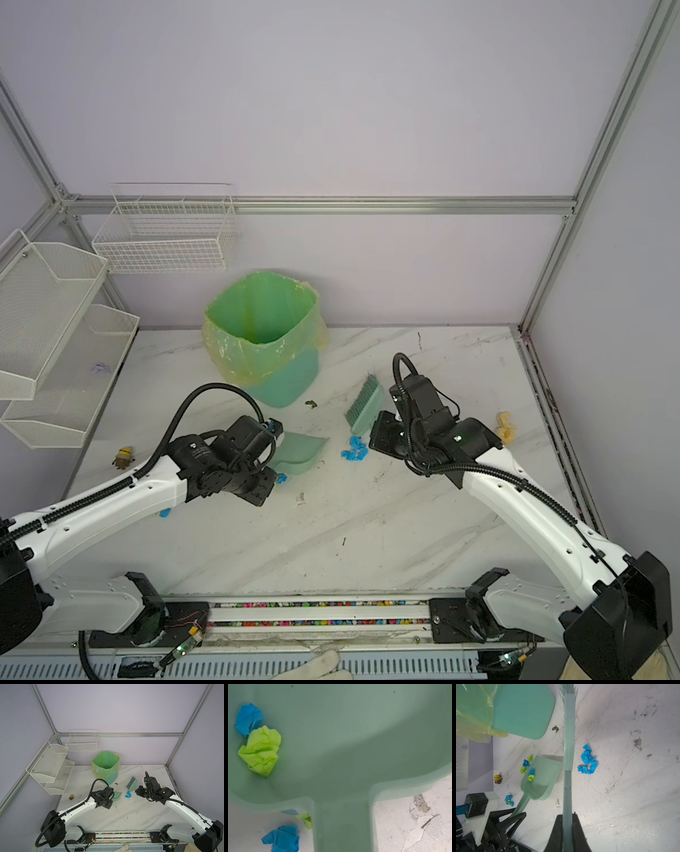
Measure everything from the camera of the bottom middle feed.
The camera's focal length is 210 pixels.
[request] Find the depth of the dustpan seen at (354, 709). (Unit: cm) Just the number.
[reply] 14.3
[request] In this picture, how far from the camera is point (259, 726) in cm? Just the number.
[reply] 15.5
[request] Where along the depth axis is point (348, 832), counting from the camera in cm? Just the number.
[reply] 7.9
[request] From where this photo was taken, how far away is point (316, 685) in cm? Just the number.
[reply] 15.5
